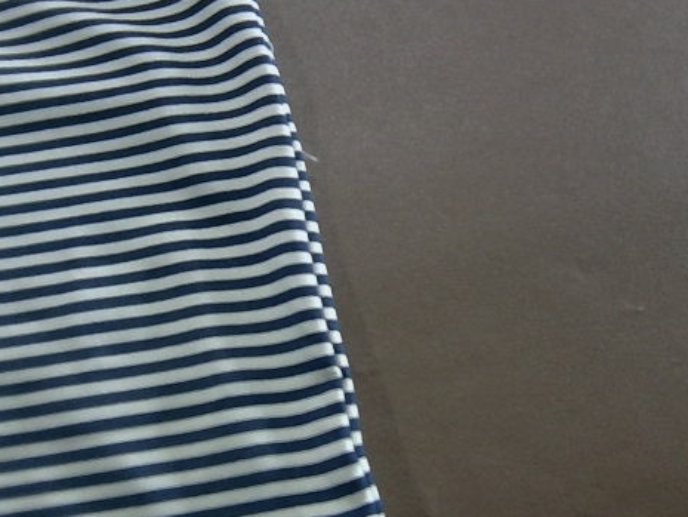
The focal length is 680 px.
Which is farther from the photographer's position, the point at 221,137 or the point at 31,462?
the point at 221,137

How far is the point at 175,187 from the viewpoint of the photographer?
7.54 inches

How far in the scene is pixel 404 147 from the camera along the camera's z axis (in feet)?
0.657

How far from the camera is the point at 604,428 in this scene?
0.570ft

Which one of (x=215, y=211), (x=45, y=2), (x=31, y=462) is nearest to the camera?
(x=31, y=462)

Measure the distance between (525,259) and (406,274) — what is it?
0.109 ft

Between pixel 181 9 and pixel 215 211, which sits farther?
pixel 181 9

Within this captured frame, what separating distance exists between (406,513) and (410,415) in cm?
2.3

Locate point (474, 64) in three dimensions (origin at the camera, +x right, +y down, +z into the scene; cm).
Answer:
(4.0, -5.9, 21.0)

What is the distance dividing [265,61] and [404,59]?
0.141 ft

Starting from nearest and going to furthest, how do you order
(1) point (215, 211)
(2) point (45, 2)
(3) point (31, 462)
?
(3) point (31, 462) < (1) point (215, 211) < (2) point (45, 2)

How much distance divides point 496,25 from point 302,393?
129 millimetres

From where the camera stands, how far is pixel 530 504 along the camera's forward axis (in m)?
0.167

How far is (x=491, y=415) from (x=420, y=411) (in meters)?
0.018

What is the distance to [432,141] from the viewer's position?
20.1 cm

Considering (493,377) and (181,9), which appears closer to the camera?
(493,377)

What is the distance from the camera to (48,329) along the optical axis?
177mm

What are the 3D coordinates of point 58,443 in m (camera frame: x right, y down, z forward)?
(-0.071, 0.046, 0.168)

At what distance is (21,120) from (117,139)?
0.095 feet

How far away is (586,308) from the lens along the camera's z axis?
184mm

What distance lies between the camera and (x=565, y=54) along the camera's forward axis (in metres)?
0.212

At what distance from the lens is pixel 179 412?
0.170m

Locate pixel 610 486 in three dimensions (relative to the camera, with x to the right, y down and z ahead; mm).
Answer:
(66, 56, 169)
